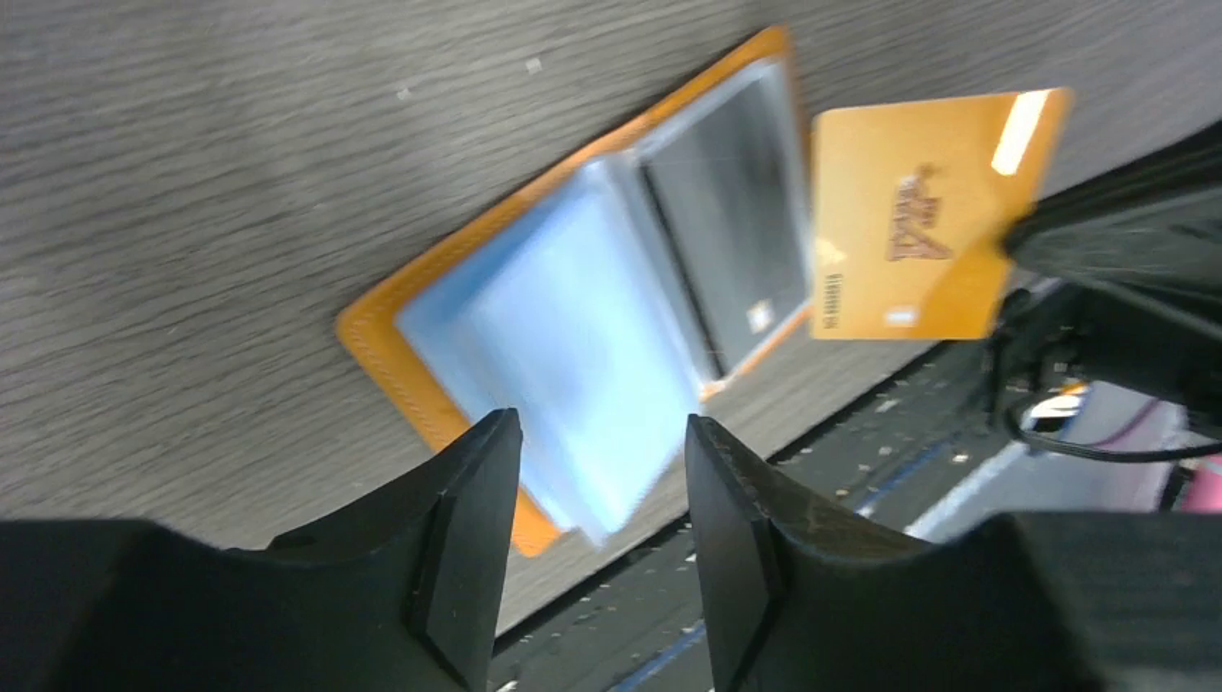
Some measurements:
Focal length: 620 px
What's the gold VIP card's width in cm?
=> Maybe 5.5 cm.
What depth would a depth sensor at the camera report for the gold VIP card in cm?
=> Roughly 15.6 cm from the viewpoint.
